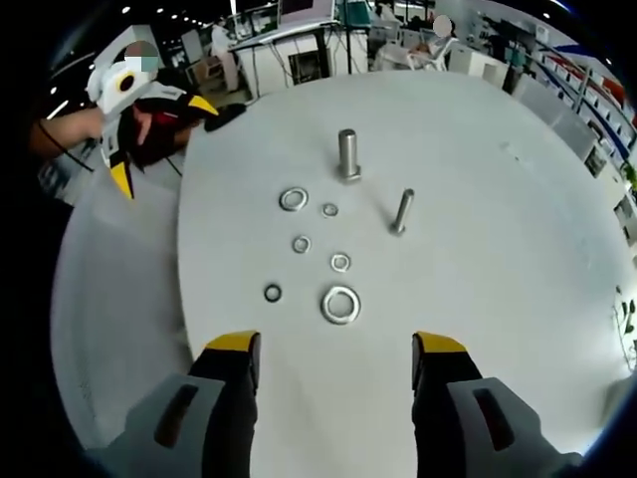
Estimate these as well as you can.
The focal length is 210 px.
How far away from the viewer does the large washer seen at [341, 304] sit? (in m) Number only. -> 0.183
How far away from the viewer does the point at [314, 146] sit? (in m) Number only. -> 0.293
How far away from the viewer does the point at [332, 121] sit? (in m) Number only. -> 0.325
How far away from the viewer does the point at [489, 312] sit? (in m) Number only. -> 0.157
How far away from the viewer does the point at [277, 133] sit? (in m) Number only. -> 0.325
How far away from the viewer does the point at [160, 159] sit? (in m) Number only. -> 0.685
